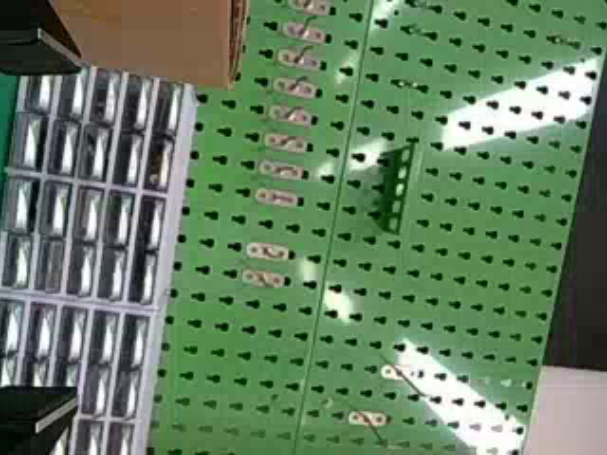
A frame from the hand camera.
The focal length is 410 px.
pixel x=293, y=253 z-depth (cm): 75
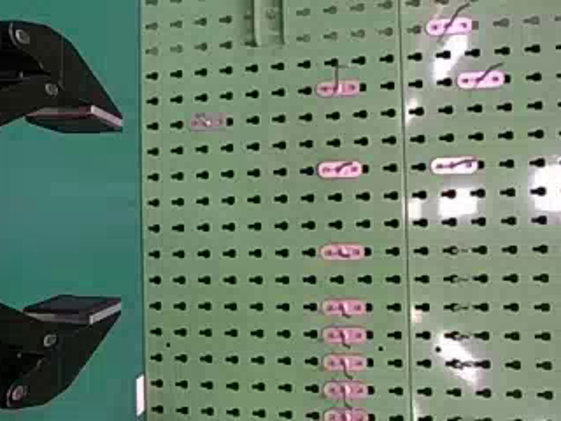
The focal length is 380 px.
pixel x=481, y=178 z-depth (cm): 65
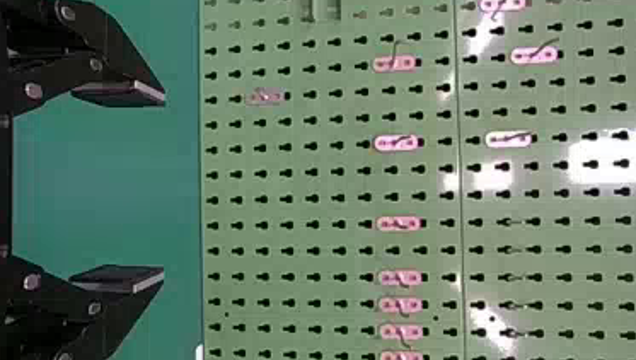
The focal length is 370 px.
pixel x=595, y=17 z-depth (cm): 64
